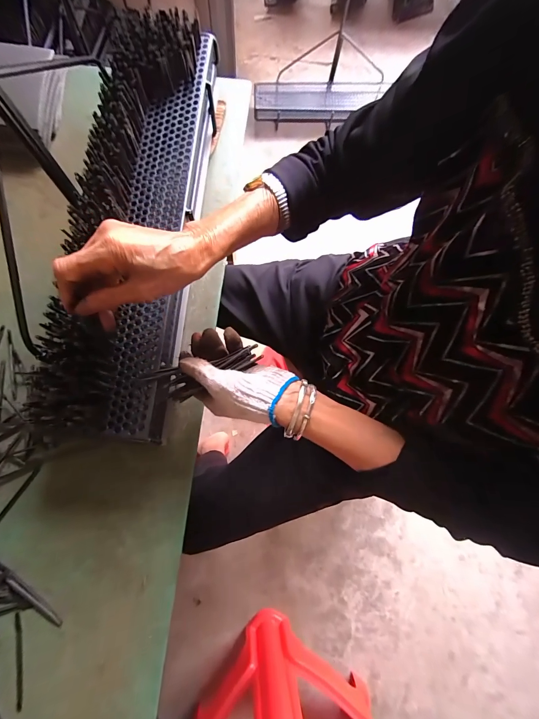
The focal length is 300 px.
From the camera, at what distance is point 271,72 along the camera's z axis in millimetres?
1491

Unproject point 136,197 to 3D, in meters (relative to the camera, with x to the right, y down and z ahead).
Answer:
(-0.181, -0.217, 0.400)

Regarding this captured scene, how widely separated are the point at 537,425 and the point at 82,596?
513 millimetres

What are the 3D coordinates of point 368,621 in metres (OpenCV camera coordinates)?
(0.299, 0.806, 0.927)

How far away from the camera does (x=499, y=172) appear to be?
211 millimetres

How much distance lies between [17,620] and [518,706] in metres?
1.359

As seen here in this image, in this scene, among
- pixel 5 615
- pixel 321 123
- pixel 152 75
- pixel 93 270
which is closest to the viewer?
pixel 93 270

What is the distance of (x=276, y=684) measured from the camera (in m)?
0.672

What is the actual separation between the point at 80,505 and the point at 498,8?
583 millimetres

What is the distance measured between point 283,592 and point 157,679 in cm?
66.9

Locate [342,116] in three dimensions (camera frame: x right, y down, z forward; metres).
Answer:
(0.291, -0.987, 1.276)

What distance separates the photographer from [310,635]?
0.894 m

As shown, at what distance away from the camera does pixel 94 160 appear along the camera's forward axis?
0.365 meters

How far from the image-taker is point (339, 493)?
0.502 meters

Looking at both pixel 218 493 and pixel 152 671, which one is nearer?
pixel 152 671

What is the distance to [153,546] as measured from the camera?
38.9 centimetres

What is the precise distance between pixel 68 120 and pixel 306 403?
25.96 inches

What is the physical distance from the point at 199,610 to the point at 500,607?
0.915m

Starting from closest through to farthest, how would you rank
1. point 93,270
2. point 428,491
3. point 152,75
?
point 93,270
point 428,491
point 152,75

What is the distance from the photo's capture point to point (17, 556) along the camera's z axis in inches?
14.33

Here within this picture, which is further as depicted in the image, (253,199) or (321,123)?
(321,123)

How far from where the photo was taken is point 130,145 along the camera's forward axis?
39.6 cm

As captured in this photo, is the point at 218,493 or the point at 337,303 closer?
the point at 337,303
